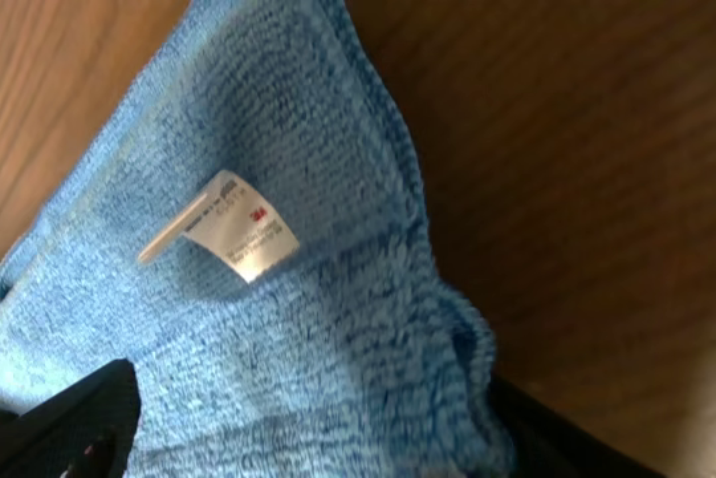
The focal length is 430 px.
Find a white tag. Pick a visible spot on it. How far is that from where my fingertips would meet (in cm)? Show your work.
Where the fingertips would meet: at (294, 395), depth ≈ 9.5 cm
White tag: at (230, 221), depth ≈ 10.7 cm
Forward = object depth - fingertip depth = 10.7 - 9.5 = 1.2 cm
Right of the fingertips ≈ -1.6 cm
Down from the fingertips ≈ -3.9 cm
Distance = √(forward² + right² + down²) = √(1.2² + (-1.6)² + (-3.9)²) = 4.4 cm
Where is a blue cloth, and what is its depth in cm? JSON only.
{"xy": [313, 369], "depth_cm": 10.3}
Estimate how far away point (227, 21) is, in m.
0.093
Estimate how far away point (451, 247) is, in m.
0.089
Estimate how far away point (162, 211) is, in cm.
11.7
